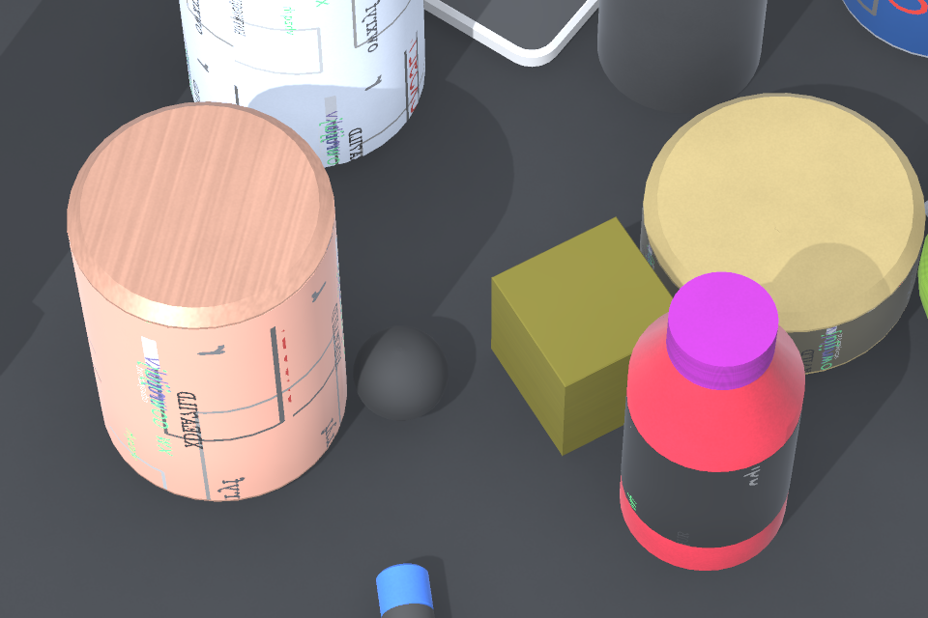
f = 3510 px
estimated depth of the can located at (211, 298) (cm):
95
depth of the bottle located at (710, 425) (cm):
96
distance camera to the block located at (576, 329) (cm):
102
